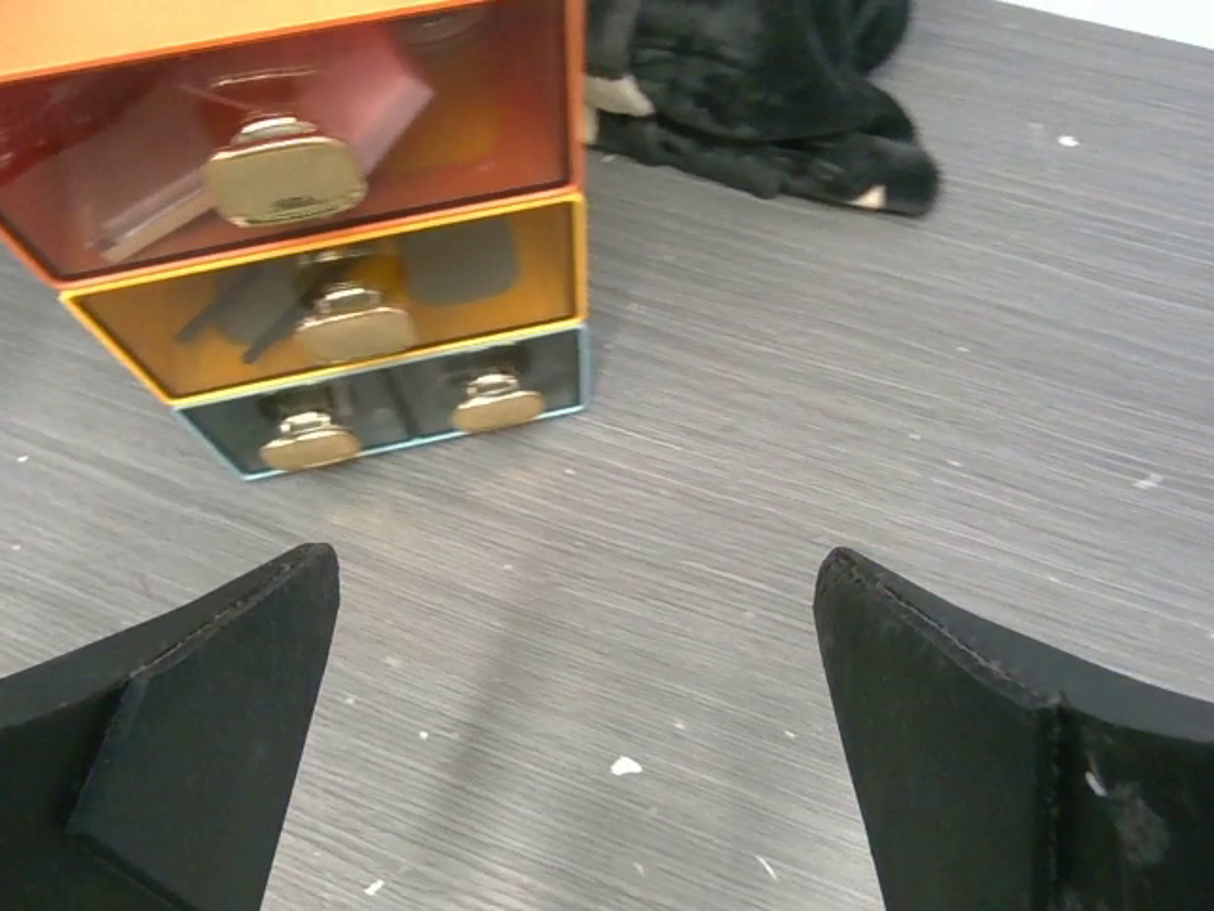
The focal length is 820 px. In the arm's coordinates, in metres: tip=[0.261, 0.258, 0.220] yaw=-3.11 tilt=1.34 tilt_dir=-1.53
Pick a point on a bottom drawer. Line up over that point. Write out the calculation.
Bottom drawer: at (486, 388)
Where the gripper would land: (593, 739)
Gap right in the image ≈ -0.044 m
Gap up in the image ≈ 0.137 m
Image right, in the arm's axes = (cos(yaw), sin(yaw)) = (cos(-3.11), sin(-3.11)) = (-1.000, -0.032)
Image up, in the arm's axes = (-sin(yaw), cos(yaw)) = (0.032, -1.000)
Move = gap right × image right + gap up × image up = -0.044 × (-1.000, -0.032) + 0.137 × (0.032, -1.000) = (0.048, -0.136) m
Goal = tip + move = (0.261, 0.258) + (0.048, -0.136) = (0.309, 0.122) m
Distance to move = √(0.048² + (-0.136)²) = 0.144 m
Lined up before moving (within 0.02 m)? 0.144 ≥ 0.02, so no
